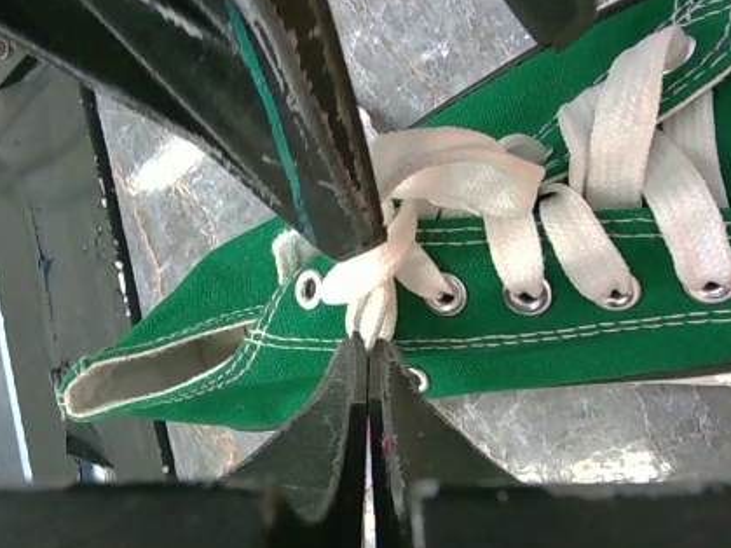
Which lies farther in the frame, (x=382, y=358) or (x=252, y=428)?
(x=252, y=428)

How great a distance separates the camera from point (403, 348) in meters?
0.154

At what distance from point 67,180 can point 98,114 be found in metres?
0.038

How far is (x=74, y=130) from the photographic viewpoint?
0.340 meters

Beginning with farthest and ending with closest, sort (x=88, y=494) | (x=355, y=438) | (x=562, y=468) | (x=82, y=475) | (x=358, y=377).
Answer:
(x=82, y=475), (x=562, y=468), (x=358, y=377), (x=355, y=438), (x=88, y=494)

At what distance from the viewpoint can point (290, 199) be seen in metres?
0.101

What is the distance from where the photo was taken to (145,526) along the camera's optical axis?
0.034m

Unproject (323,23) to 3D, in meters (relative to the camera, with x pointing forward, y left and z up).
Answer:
(0.081, 0.005, 0.030)

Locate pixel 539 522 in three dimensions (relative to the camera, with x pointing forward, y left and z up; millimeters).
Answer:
(33, -9, -12)

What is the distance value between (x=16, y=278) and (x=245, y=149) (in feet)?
1.087

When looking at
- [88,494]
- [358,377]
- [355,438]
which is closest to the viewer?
[88,494]

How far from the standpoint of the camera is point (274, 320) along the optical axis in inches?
6.61

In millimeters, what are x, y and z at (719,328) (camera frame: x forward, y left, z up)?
(129, -68, -11)

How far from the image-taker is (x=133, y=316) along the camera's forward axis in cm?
31.6

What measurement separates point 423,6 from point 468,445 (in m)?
0.163

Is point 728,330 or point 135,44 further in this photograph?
point 728,330

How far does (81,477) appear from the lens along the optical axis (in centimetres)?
34.0

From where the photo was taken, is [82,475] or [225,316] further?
[82,475]

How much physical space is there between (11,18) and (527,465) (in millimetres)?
167

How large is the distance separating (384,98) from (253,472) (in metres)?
0.164

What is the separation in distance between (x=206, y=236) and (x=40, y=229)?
5.21 inches

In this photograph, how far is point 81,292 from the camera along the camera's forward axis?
0.340 metres

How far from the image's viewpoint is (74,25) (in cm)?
9.7
